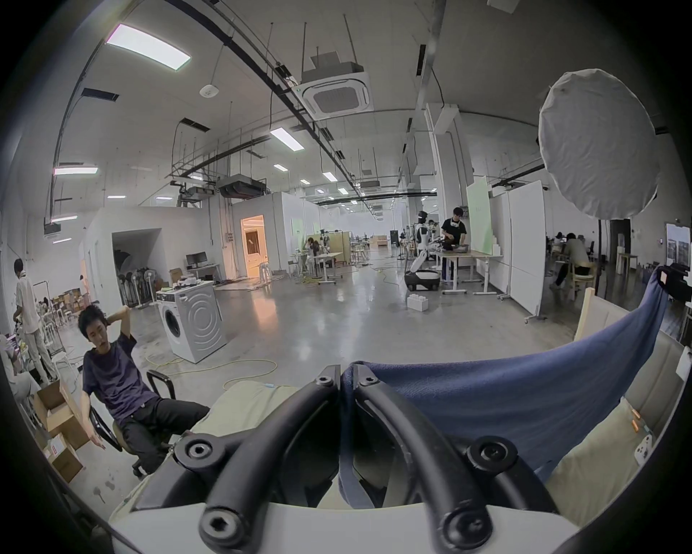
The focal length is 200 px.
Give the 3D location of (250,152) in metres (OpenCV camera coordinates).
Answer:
(-3.216, -4.198, 5.573)

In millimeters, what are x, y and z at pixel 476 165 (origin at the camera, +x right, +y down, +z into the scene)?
(4310, -3751, 5256)

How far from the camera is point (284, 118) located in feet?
11.701

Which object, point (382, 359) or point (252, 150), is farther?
point (252, 150)

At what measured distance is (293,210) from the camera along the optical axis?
692.8cm

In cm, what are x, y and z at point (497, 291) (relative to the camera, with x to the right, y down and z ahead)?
(275.1, 25.3, 308.3)

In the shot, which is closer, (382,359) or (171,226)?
(382,359)

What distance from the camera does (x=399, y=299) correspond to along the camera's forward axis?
11.620 feet

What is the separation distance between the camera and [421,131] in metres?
5.129

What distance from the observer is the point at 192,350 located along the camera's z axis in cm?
172.9

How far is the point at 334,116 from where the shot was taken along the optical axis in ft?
8.801

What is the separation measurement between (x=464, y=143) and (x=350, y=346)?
6.179m

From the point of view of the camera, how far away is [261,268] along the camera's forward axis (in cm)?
600.7

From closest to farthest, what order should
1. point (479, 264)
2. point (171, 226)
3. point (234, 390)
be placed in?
point (234, 390) < point (479, 264) < point (171, 226)

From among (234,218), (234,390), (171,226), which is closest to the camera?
(234,390)

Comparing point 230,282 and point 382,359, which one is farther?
point 230,282

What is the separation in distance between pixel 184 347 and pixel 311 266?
482.2cm

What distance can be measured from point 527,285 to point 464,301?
1.085 metres

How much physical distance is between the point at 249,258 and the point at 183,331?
221.30 inches

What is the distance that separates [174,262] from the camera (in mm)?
4991

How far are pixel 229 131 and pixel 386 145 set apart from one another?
5134 millimetres

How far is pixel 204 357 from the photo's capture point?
74.44 inches

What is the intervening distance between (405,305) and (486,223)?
213.4 centimetres
